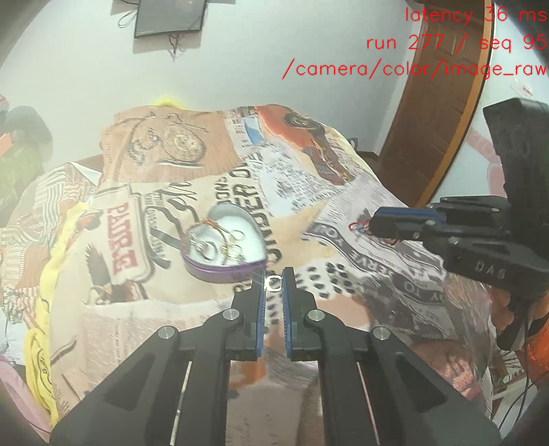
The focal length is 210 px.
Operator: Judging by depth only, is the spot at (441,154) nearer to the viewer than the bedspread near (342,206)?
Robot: Nope.
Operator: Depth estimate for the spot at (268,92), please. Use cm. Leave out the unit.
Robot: 127.4
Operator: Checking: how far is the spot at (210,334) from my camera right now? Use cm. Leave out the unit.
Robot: 6.6
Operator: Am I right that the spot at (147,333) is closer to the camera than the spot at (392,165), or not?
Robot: Yep.
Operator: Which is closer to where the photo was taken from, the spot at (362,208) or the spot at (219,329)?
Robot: spot at (219,329)
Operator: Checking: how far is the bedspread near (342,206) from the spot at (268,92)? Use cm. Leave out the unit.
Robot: 130.7
